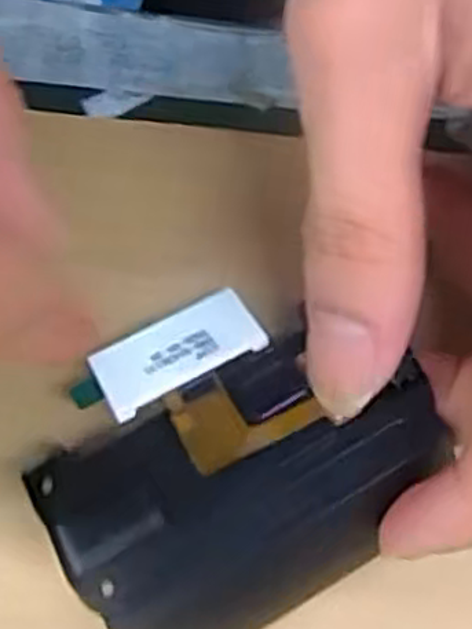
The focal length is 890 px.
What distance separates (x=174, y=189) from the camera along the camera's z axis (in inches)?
7.63

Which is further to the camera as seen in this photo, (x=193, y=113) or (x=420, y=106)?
(x=193, y=113)

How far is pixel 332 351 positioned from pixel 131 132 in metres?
0.073

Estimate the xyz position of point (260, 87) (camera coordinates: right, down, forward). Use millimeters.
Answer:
(5, -50, 196)

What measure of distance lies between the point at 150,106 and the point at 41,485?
84 mm

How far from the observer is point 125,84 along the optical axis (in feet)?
0.646

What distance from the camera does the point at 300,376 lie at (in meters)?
0.164

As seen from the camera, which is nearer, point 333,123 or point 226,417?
point 333,123

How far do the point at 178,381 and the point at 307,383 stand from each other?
24 millimetres

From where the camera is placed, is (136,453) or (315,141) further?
(136,453)

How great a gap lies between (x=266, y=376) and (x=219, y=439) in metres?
0.015

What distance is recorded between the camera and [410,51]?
13.5 cm

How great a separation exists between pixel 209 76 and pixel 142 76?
0.015 m

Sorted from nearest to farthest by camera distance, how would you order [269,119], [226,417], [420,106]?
[420,106]
[226,417]
[269,119]

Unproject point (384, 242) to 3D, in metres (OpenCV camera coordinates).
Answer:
(0.024, -0.012, 0.143)

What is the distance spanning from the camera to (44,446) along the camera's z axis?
7.18 inches

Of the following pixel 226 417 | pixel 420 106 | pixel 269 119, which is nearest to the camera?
pixel 420 106

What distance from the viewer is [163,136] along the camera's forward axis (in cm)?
19.5

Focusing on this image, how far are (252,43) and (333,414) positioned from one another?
0.089 m

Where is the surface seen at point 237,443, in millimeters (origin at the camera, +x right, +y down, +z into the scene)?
(0, 23, 159)

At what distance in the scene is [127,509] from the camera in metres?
0.160

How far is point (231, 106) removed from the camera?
0.195m

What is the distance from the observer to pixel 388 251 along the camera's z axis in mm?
143
